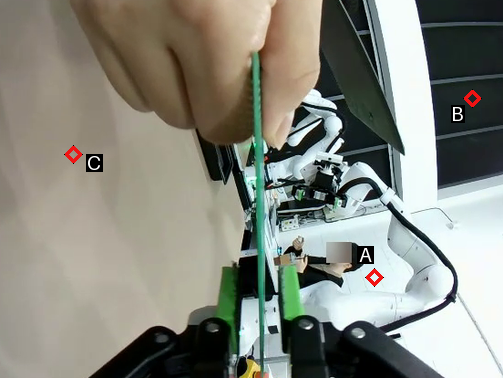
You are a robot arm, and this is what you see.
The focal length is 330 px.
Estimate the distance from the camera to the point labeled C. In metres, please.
Around 0.27 metres
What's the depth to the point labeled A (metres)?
Around 3.75 metres
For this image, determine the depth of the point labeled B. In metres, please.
Around 4.20 metres
